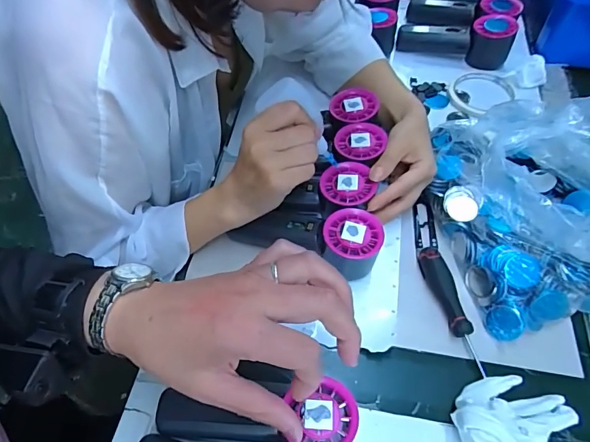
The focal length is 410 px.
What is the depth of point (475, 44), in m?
0.585
